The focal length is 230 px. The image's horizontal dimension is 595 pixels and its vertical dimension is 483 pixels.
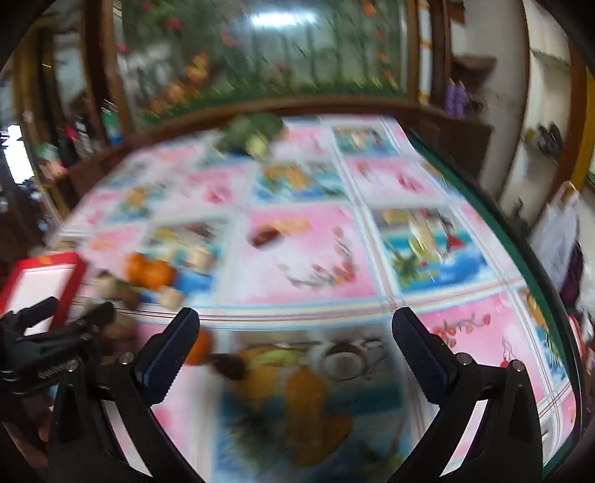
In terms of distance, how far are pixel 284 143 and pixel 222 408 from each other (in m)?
0.467

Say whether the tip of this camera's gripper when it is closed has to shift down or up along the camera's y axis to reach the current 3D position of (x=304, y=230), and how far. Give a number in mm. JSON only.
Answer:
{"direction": "up", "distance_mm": 52}

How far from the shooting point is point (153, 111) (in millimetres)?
1045

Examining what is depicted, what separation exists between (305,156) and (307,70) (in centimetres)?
100.9

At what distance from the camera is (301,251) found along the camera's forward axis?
22.6 cm

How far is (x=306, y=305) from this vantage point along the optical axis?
18.2 centimetres

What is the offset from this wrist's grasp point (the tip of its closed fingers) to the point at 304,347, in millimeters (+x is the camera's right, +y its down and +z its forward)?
(6, 38, 27)

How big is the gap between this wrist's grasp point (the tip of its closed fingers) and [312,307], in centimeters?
5.5

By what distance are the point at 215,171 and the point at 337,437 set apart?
42.1 cm

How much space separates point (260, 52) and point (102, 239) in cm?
122.8

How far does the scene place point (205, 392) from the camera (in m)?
0.131

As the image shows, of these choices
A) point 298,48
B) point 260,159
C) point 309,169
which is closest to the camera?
point 309,169

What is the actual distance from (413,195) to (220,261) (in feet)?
0.869

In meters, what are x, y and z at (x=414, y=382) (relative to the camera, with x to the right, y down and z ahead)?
(0.084, 0.097, 0.124)

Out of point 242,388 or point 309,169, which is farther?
point 309,169

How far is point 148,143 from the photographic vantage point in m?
1.116

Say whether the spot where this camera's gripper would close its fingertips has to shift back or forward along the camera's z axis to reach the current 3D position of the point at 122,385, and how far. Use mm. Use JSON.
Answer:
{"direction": "back", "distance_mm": 84}

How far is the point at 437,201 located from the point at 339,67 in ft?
3.889

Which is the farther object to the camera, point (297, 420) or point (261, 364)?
point (261, 364)

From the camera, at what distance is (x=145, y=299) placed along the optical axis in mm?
192

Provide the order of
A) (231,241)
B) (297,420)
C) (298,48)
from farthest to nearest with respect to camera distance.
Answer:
1. (298,48)
2. (231,241)
3. (297,420)

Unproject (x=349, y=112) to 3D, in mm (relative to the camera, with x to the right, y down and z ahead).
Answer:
(301, -733, 1089)

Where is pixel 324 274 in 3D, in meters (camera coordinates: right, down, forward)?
(0.026, 0.027, 0.204)

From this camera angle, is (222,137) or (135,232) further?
(222,137)

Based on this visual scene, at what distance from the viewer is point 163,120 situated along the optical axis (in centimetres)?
108.1

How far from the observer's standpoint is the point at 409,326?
85 mm

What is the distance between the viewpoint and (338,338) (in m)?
0.159
